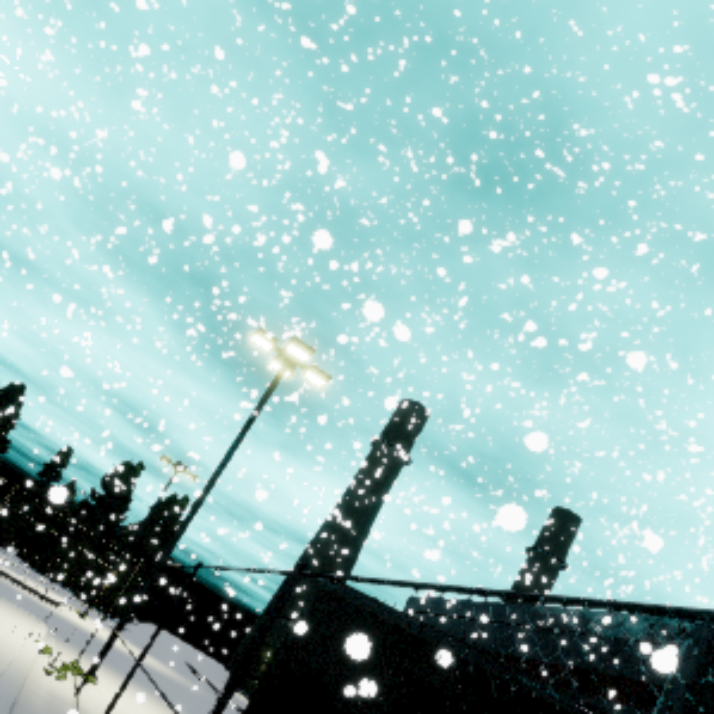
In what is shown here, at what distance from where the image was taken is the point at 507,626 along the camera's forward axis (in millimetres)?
35403

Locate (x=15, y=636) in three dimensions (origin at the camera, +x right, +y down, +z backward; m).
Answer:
(-7.75, 6.37, -16.08)

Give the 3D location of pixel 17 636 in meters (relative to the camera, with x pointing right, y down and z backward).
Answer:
(-7.81, 6.47, -16.31)

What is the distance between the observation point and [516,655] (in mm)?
33193

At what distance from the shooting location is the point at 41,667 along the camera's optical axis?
49.4 feet

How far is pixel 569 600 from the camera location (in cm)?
308

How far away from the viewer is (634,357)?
17.4 ft

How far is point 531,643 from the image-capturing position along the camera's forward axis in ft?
108

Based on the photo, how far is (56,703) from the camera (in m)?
12.1

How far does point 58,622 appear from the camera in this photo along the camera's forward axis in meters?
29.8

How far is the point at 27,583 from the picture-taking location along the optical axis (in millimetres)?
37978
